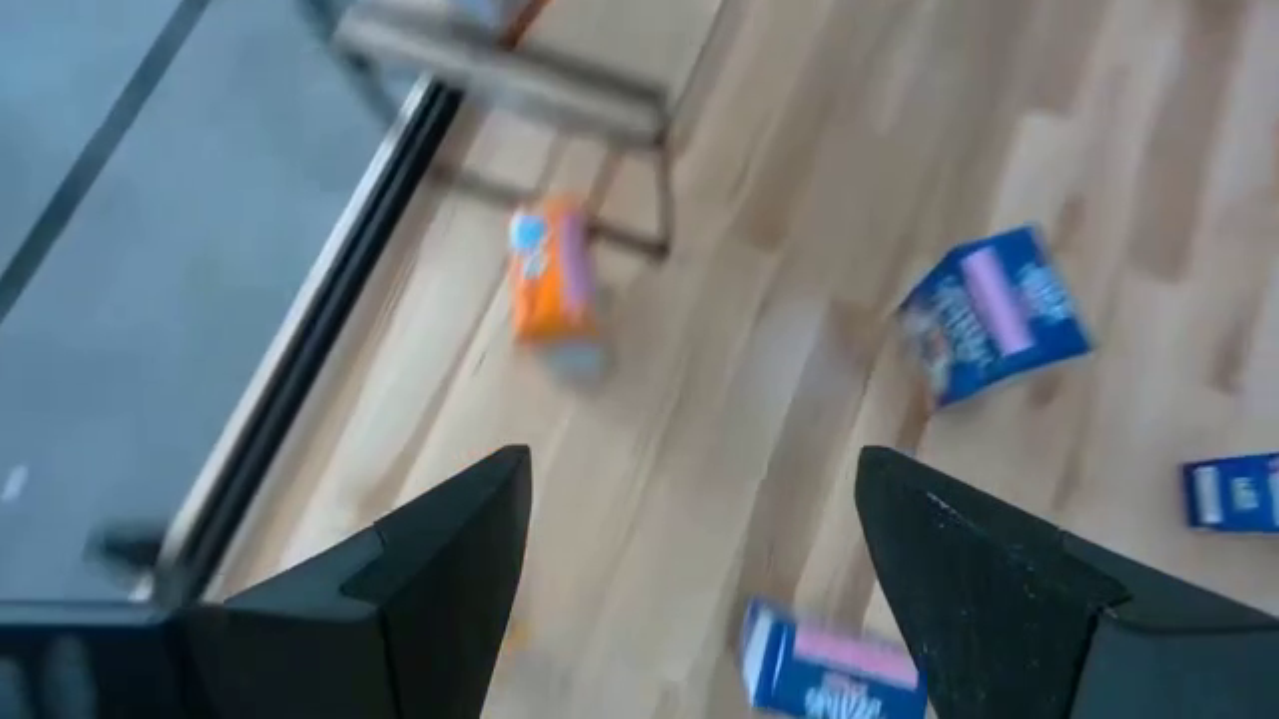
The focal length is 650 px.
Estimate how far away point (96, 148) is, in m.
1.51
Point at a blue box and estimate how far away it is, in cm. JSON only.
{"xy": [1232, 482], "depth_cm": 37.1}
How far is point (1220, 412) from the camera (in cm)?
42.0
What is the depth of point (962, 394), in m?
0.37
